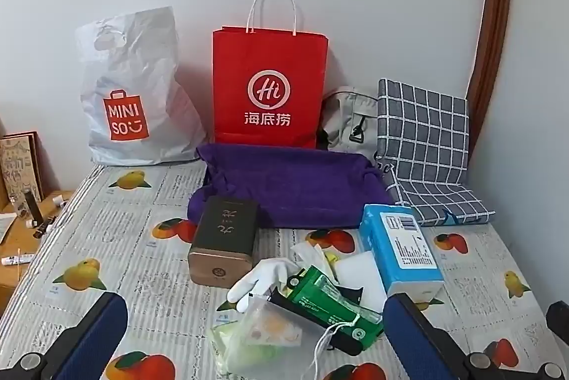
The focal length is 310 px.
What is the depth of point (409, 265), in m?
0.37
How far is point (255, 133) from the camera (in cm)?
64.9
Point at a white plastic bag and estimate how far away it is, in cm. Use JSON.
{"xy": [143, 118], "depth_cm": 52.6}
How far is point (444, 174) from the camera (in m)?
0.61
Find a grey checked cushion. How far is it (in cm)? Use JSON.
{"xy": [422, 127], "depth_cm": 58.3}
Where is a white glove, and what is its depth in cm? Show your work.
Position in the image: (273, 272)
Edges: (236, 307), (288, 259)
Span in pixels = √((288 - 236)² + (307 - 259)²) = 71 px
Physical span ≈ 8.7 cm
Depth = focal length × physical span / span in pixels = 310 × 8.7 / 71 = 38.0 cm
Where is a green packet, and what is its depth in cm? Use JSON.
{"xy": [314, 292], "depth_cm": 33.0}
